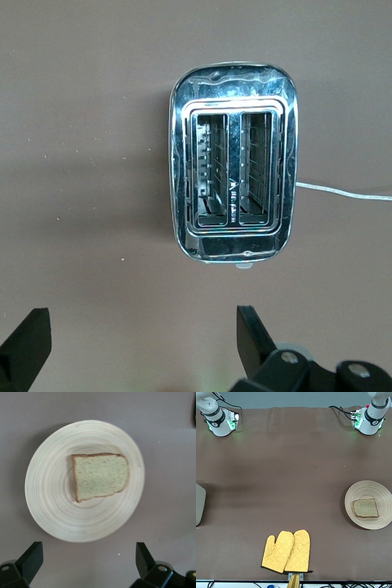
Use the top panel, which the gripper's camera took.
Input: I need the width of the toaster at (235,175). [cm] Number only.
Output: 15.7
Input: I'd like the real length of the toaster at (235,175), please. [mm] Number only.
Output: 253
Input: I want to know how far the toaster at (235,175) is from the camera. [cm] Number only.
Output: 39.1
